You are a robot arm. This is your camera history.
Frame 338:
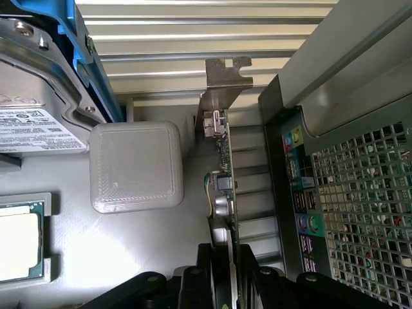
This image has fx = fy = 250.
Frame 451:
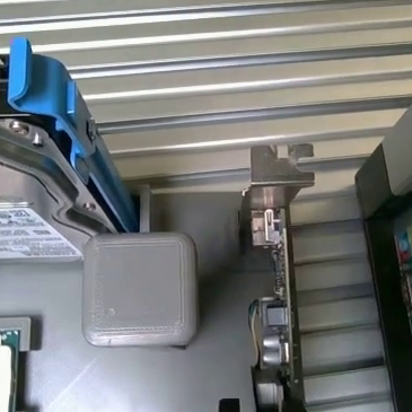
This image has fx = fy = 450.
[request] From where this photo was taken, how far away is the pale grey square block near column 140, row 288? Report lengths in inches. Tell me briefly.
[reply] Roughly 4.2 inches from the viewpoint.
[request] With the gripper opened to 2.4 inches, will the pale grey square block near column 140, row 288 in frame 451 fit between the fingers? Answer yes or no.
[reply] yes
